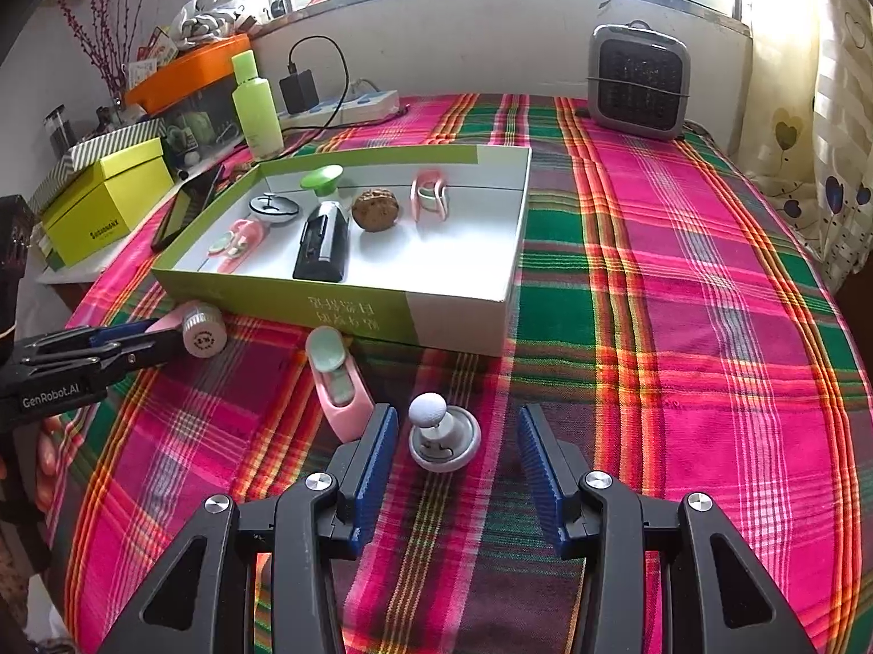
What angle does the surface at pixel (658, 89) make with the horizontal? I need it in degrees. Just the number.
83

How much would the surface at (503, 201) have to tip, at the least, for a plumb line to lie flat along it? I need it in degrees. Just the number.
88

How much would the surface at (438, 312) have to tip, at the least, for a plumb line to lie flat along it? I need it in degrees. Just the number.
0

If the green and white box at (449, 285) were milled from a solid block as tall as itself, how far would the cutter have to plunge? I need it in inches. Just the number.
1.4

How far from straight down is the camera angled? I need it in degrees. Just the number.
40

